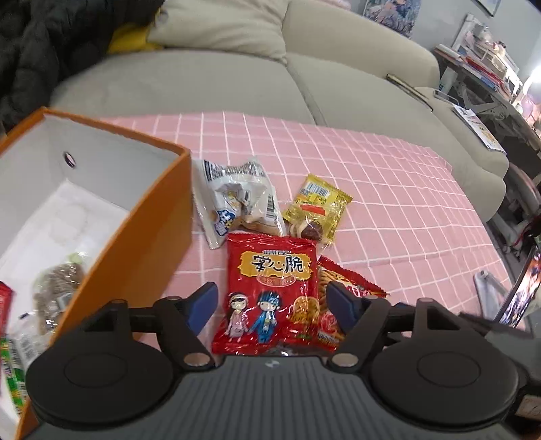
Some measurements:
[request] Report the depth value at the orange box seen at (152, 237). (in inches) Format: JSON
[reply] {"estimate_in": 6.2}
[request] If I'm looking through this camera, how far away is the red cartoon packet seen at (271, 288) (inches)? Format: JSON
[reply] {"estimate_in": 8.1}
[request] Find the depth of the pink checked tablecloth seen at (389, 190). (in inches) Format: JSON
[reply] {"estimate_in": 15.8}
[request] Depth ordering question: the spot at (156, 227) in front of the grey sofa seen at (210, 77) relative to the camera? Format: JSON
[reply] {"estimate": true}
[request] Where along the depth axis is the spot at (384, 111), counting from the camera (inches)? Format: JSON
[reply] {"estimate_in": 25.4}
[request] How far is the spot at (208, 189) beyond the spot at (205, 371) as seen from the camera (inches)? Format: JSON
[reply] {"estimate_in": 7.6}
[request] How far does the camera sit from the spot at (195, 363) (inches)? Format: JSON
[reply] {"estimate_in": 2.3}
